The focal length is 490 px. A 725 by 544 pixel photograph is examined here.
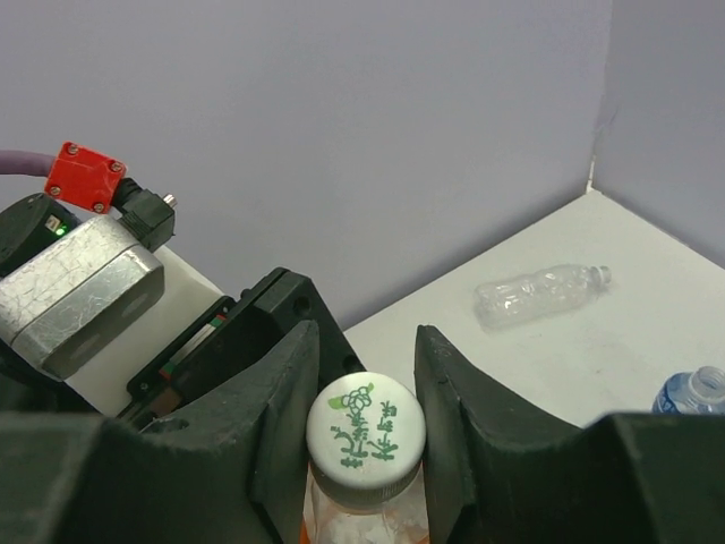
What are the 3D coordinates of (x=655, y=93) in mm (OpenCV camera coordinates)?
(435, -265, 711)

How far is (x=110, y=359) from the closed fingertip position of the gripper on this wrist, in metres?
0.09

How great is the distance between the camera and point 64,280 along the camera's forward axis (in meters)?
0.13

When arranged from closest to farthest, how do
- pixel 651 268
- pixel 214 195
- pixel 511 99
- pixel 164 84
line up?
pixel 164 84 → pixel 214 195 → pixel 511 99 → pixel 651 268

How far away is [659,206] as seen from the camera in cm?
80.8

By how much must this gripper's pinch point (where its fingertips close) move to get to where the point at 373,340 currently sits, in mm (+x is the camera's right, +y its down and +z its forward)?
(17, 93, 646)

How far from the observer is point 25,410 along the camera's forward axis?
0.26 metres

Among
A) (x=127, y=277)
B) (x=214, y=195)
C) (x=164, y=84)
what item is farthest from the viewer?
(x=214, y=195)

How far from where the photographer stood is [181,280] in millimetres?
181

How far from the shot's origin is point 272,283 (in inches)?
7.73

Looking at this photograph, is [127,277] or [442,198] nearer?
[127,277]

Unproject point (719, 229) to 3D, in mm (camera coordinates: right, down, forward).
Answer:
(545, -65, 726)

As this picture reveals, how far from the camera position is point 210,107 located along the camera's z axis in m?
0.52

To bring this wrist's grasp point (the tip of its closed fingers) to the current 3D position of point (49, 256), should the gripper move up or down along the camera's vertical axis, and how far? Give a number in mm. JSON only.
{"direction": "up", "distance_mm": 22}

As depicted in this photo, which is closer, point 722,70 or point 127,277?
point 127,277

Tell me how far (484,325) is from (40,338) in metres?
0.70

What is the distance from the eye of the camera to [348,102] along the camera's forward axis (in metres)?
0.59

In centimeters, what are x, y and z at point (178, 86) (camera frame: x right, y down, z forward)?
(-18.3, -18.4, 49.1)

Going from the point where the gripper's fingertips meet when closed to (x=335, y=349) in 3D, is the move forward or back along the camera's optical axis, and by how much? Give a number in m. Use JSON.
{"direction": "forward", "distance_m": 0.049}

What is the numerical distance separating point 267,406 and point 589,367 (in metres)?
0.70

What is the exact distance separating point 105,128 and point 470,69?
44.5 centimetres

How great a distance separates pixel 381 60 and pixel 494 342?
0.44 metres

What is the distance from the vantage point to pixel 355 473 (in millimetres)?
110

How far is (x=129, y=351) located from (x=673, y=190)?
84.6 centimetres

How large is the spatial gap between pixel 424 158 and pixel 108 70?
40.3cm

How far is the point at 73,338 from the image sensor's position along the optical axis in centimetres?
13.4

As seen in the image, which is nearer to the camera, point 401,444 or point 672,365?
point 401,444
